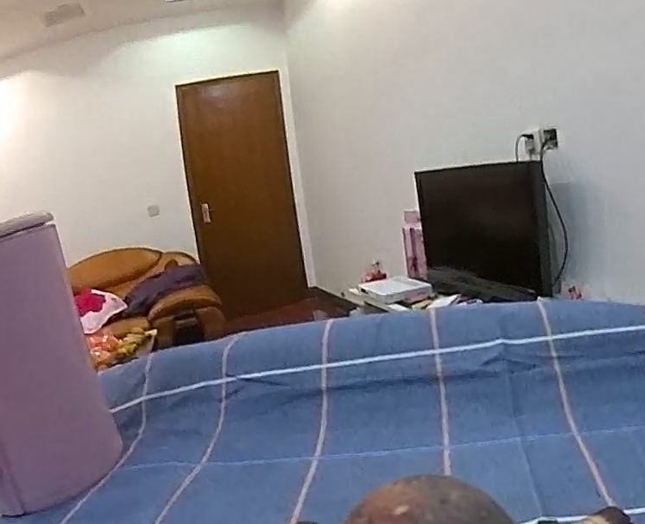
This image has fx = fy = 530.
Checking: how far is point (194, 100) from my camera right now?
423 cm.
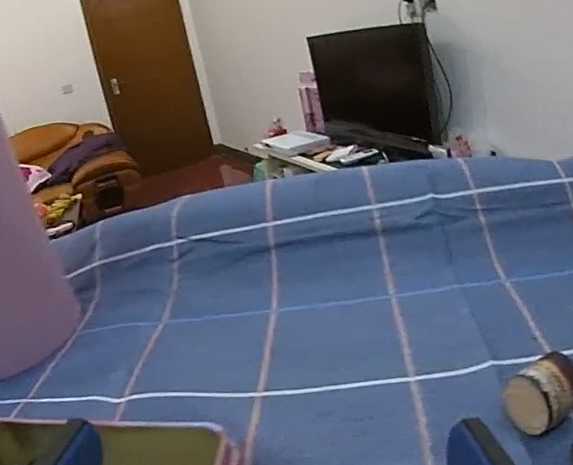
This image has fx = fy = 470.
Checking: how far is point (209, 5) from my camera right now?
355 cm.
